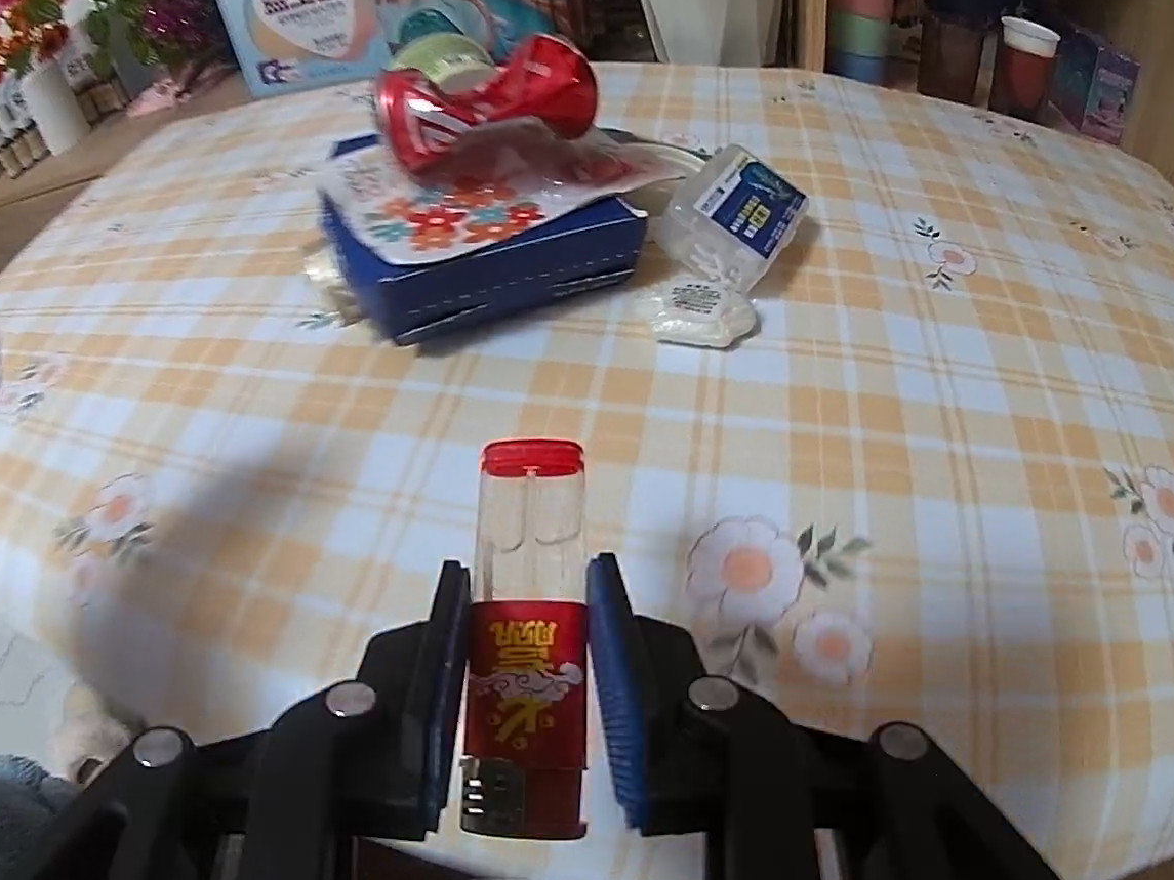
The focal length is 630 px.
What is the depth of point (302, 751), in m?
0.07
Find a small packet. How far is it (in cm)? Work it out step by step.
Location: (683, 310)
Edge pixels: (638, 306), (757, 319)
Size in pixels = sqrt((757 - 638)^2 + (319 - 306)^2) = 120 px
True size ≈ 5.2 cm
Distance = focal length * true size / size in pixels = 630 * 5.2 / 120 = 27.3 cm
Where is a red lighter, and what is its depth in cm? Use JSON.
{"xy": [529, 671], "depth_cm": 11.2}
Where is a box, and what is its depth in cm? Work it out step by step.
Location: (592, 246)
Edge pixels: (340, 270), (631, 271)
Size in pixels = sqrt((631 - 340)^2 + (271 - 270)^2) = 291 px
True size ≈ 13.0 cm
Distance = focal length * true size / size in pixels = 630 * 13.0 / 291 = 28.1 cm
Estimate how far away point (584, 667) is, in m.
0.11
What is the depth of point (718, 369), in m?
0.25
